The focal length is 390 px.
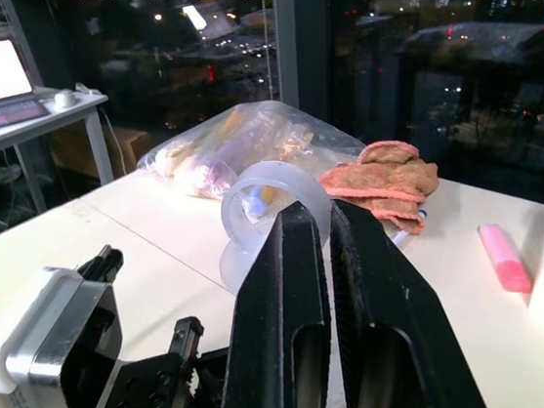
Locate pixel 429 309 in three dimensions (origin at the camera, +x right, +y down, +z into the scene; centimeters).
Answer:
(2.6, 1.7, 6.3)

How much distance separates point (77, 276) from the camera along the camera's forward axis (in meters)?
0.137

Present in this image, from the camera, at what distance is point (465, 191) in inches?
23.01

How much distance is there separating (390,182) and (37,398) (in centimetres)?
51.1

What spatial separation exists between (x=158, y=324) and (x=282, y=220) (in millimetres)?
399

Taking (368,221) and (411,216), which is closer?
(368,221)

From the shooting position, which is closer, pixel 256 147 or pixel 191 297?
pixel 191 297

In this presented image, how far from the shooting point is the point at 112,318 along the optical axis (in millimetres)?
145

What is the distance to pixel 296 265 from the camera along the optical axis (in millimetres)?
68

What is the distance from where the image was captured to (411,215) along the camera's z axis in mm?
510

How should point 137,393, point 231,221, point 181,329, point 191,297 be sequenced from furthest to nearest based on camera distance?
point 191,297 > point 181,329 > point 137,393 > point 231,221

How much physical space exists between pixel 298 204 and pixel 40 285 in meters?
0.093

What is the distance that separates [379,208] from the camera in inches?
20.33

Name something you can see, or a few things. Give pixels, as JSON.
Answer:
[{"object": "plunger ring", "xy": [271, 210]}]

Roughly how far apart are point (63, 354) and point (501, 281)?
0.448 metres

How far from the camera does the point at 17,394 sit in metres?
0.109

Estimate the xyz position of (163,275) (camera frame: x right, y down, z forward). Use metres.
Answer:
(-0.143, 0.095, 0.510)

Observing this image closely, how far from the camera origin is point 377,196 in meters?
0.526
